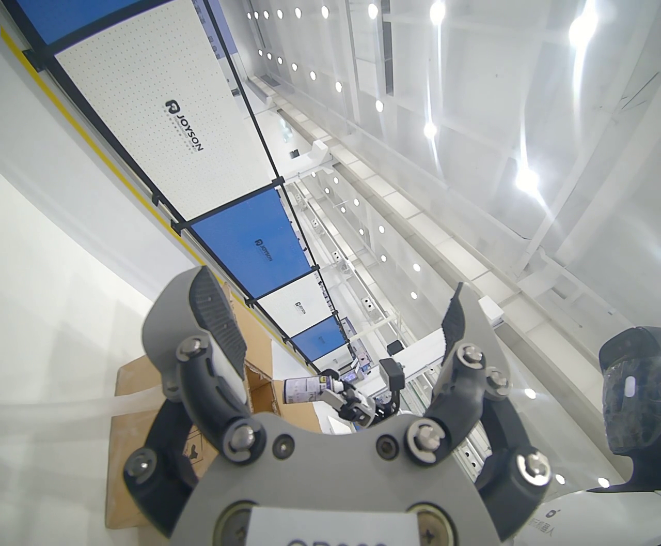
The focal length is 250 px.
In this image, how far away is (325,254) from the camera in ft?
23.57

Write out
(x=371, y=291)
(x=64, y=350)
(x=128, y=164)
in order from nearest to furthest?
1. (x=64, y=350)
2. (x=128, y=164)
3. (x=371, y=291)

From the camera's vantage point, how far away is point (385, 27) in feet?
13.72

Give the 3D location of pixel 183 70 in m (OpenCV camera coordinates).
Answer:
(-1.105, -1.453, 1.671)

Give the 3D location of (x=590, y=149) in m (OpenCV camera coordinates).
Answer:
(2.935, -1.425, 2.588)

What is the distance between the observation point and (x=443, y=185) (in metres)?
5.06

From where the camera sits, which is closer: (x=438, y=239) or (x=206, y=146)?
(x=206, y=146)

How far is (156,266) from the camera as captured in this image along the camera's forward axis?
1782mm

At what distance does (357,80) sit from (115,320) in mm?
6859

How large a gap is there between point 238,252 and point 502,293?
15.575ft

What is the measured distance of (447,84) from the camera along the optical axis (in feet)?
12.42

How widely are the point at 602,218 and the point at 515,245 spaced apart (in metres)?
1.45

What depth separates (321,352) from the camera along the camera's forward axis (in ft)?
15.15

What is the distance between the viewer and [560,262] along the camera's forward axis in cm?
364.4

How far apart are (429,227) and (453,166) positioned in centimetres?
149.2

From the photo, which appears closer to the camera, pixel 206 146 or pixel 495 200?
pixel 206 146

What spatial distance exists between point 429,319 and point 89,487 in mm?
6517

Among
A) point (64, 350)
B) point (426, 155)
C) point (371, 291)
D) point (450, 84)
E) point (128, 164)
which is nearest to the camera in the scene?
point (64, 350)

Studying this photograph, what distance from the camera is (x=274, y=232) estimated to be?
9.149 ft

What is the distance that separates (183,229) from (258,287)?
3.738 feet

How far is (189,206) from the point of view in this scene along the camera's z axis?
2.26 metres

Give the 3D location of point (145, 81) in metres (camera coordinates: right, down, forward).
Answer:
(-1.355, -1.353, 1.626)

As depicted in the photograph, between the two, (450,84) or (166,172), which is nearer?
(166,172)
